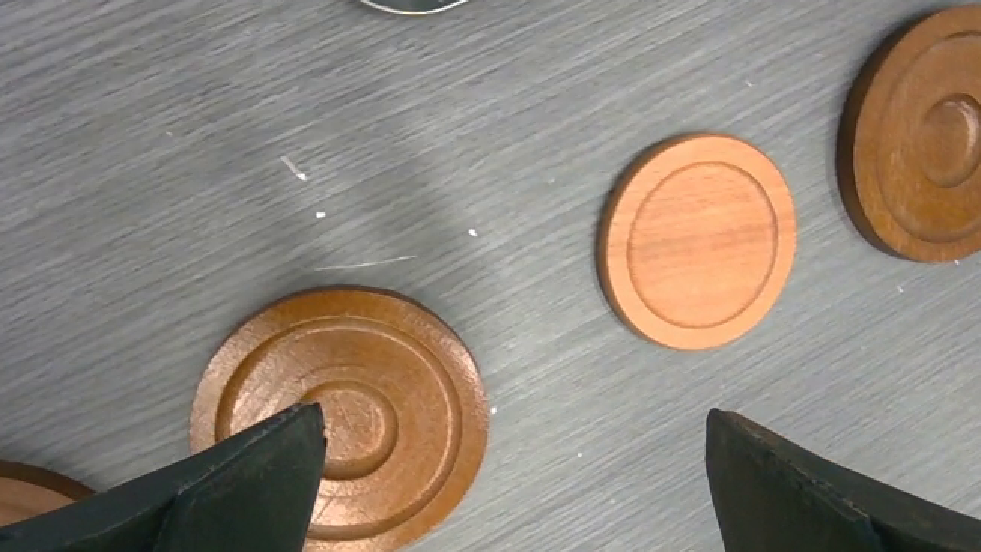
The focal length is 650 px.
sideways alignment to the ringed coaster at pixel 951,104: Right: 19.2 cm.
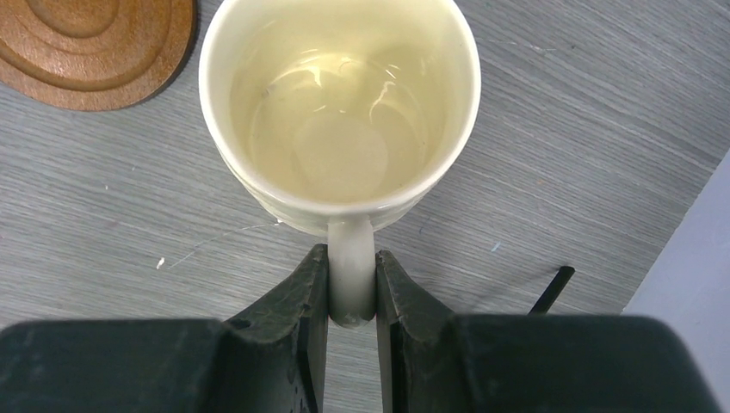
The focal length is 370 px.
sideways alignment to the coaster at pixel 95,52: Left: 12.8 cm.
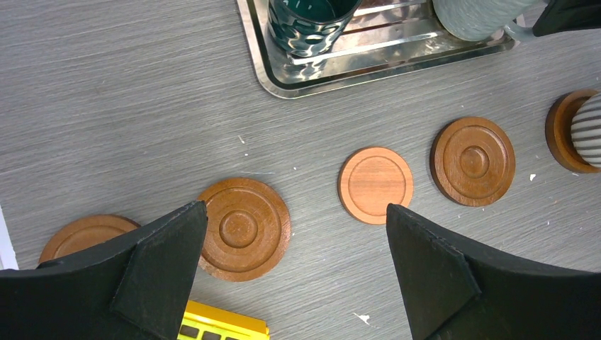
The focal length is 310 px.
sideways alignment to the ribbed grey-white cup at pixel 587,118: Right: 34.0 cm.
